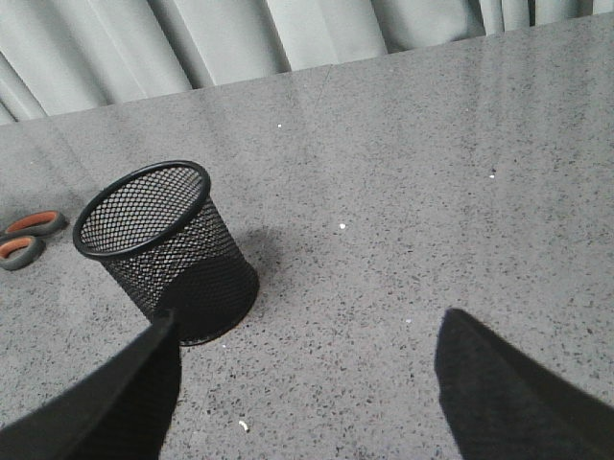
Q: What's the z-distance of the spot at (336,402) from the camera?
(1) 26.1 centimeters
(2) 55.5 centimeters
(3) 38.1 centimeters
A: 1
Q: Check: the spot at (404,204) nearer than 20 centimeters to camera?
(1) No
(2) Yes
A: 1
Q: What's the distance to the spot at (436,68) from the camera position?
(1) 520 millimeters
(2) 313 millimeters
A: 1
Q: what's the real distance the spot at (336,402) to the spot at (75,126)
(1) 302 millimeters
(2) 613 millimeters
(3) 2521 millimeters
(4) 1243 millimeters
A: 2
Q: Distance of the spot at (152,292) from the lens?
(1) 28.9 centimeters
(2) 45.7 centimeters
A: 1
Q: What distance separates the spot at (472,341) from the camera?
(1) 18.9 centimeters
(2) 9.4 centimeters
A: 2
